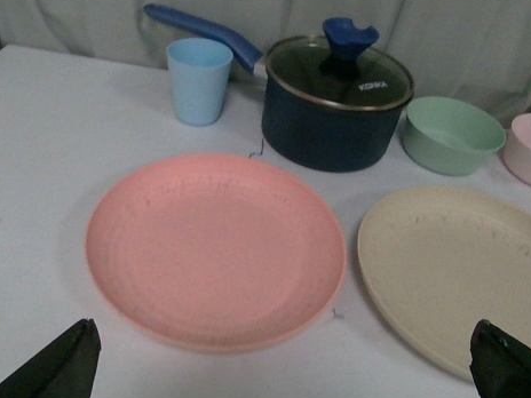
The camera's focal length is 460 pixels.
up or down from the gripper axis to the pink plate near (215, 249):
Down
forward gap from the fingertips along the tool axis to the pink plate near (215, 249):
27.3 centimeters
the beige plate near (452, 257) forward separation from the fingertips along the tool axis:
28.8 centimeters
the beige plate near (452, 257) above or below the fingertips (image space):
Above
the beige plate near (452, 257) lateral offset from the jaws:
Right 20.3 centimeters
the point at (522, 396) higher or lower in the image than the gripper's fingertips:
Lower
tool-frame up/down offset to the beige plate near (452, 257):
Down 17.6 centimeters
